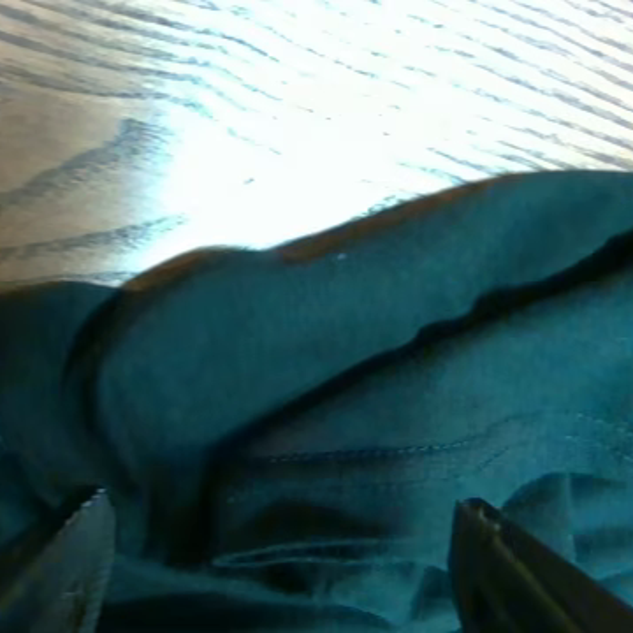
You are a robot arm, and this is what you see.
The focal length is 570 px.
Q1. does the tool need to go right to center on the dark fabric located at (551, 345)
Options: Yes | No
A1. Yes

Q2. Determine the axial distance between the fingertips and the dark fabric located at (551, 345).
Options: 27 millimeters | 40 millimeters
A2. 40 millimeters

